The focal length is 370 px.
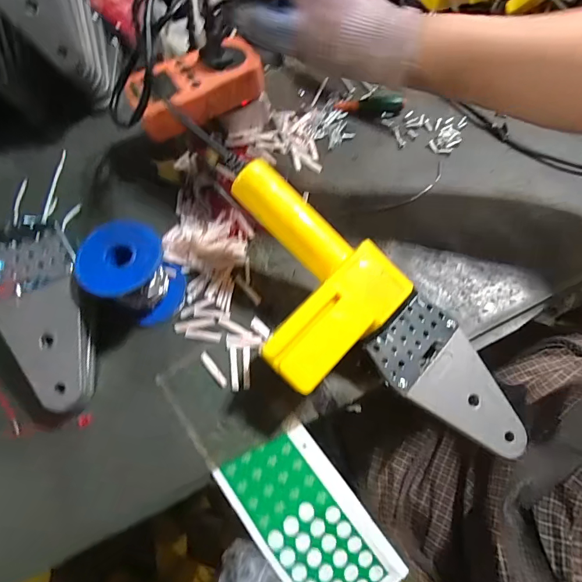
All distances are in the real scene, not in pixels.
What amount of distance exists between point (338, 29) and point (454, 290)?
21.2cm

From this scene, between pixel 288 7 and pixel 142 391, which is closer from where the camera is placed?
pixel 288 7

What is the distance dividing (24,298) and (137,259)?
9.2 centimetres

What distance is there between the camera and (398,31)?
0.790 feet

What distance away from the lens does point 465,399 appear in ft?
0.89

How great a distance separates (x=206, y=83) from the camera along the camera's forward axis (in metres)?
0.35

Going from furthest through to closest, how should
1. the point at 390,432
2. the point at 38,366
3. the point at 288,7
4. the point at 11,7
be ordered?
the point at 390,432, the point at 11,7, the point at 38,366, the point at 288,7

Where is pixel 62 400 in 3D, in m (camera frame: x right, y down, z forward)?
(-0.165, 0.079, 0.270)

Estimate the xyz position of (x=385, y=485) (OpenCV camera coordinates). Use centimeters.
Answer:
(10.5, 21.7, 41.6)

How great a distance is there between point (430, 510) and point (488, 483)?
0.06m

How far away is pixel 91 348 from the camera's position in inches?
11.19

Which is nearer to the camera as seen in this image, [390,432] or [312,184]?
[312,184]

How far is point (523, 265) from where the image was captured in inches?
12.58

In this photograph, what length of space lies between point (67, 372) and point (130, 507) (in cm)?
10.5

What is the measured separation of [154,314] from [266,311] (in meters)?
0.10

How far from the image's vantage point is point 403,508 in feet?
1.27

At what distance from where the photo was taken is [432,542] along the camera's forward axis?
35.3 centimetres

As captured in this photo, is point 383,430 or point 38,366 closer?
point 38,366

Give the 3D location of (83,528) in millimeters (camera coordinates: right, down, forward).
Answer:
(-139, 159, 250)

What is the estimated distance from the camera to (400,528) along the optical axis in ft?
1.27

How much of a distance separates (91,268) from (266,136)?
23.4 centimetres

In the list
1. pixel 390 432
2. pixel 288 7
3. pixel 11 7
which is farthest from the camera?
pixel 390 432

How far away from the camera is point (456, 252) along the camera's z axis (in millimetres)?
331
